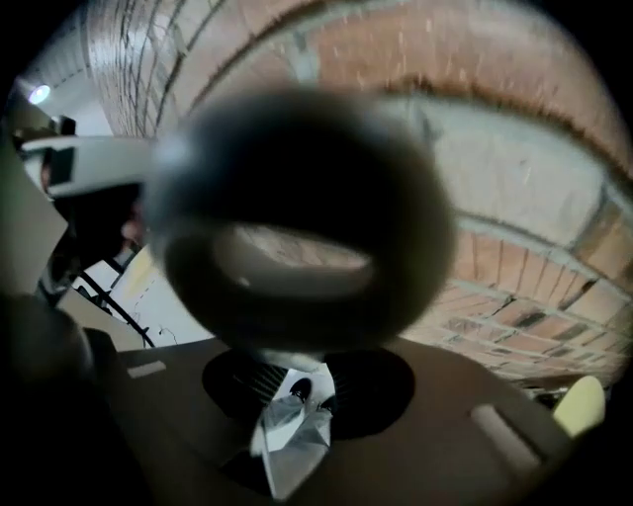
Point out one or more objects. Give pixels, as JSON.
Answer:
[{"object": "broom", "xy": [288, 137]}]

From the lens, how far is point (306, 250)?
20.0 centimetres
